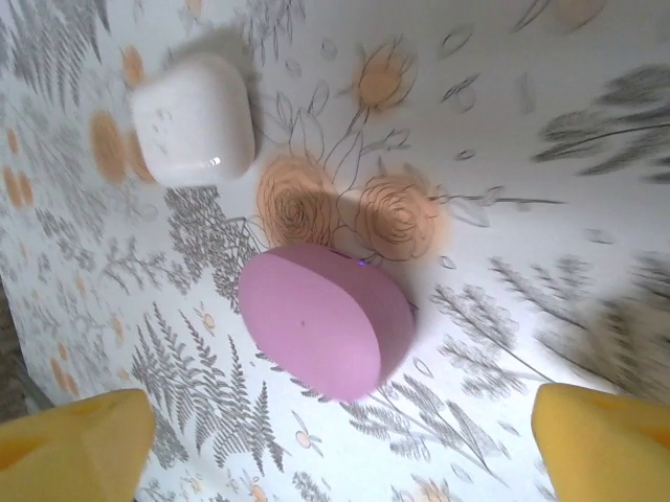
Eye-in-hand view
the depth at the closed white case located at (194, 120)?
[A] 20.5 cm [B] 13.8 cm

[B]

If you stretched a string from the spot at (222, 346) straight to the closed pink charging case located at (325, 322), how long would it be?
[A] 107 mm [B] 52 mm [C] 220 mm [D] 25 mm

[A]

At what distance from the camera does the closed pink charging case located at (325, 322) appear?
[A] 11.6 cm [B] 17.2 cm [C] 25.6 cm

[A]

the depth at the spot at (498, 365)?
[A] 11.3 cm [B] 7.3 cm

[A]

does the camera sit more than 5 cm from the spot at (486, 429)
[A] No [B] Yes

[B]

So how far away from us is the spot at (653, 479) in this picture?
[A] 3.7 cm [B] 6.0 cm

[B]

